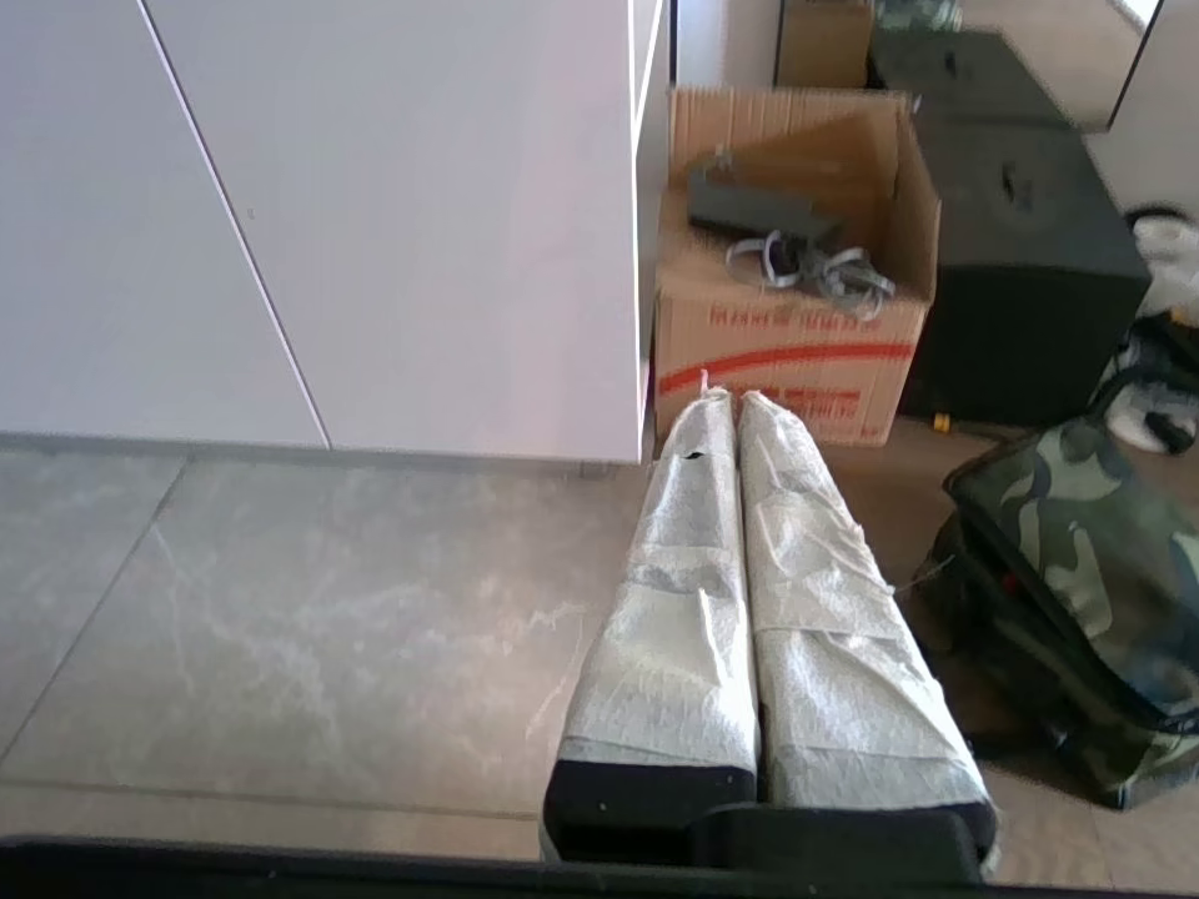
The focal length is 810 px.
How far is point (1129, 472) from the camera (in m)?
0.797
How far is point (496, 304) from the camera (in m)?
0.740
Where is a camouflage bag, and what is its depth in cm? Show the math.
Position in the image: (1097, 603)
Edges: (1016, 704), (1193, 527)
Size in the image = √((1193 - 1016)² + (704 - 527)²) = 250 px
Real size ≈ 23.3 cm
Depth = focal length · real size / size in the image = 810 · 23.3 / 250 = 75.5 cm
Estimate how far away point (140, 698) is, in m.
0.811
